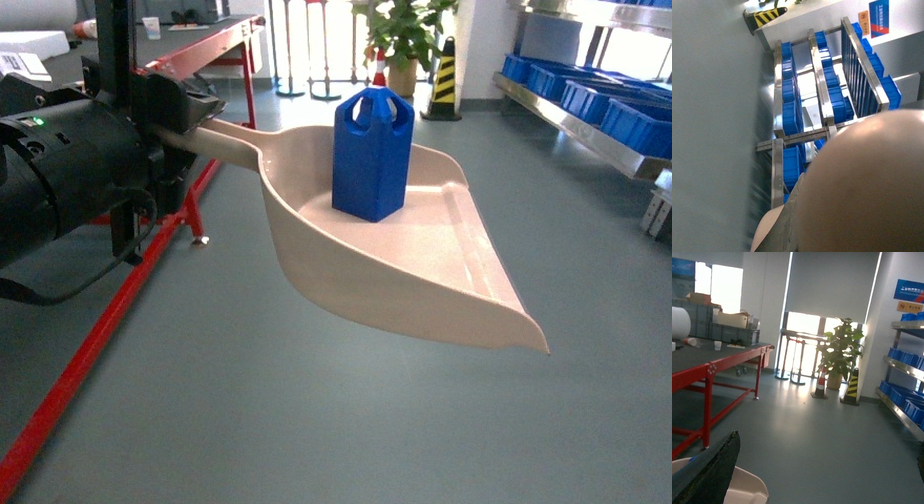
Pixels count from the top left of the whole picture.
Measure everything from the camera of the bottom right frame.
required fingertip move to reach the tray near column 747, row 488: 11.6 centimetres left, 28.6 centimetres down and 15.2 centimetres forward
